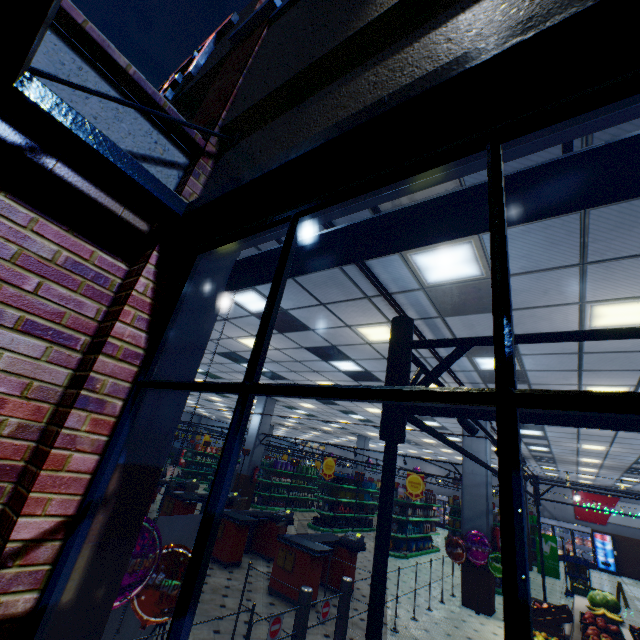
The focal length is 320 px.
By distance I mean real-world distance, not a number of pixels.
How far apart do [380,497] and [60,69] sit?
3404 mm

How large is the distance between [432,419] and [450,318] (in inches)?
348

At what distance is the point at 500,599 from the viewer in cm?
940

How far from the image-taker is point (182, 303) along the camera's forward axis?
8.08ft

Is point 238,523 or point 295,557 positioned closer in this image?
point 295,557

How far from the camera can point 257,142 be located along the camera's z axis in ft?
8.38

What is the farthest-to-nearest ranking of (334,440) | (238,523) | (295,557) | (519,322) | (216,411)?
1. (334,440)
2. (216,411)
3. (238,523)
4. (295,557)
5. (519,322)

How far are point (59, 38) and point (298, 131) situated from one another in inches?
67.2

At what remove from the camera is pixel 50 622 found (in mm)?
1690

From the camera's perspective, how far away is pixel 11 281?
1911 mm

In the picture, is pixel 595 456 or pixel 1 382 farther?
pixel 595 456

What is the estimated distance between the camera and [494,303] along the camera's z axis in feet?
3.40

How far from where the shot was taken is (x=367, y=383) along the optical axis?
31.9 feet

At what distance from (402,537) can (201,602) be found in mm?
9394

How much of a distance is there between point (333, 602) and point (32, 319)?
25.6 ft

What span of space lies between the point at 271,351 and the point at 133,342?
6514 mm

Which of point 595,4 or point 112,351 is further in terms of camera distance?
point 112,351

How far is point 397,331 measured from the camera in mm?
2197

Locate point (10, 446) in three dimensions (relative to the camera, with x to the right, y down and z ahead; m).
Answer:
(-1.78, 0.73, 1.84)

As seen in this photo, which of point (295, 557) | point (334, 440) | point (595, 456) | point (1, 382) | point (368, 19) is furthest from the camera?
point (334, 440)

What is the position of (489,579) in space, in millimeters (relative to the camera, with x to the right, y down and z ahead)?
(4291, 6570, 8102)

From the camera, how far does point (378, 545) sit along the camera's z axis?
1.72 meters

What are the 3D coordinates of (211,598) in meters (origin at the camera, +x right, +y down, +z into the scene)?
(-1.94, 4.97, 5.71)
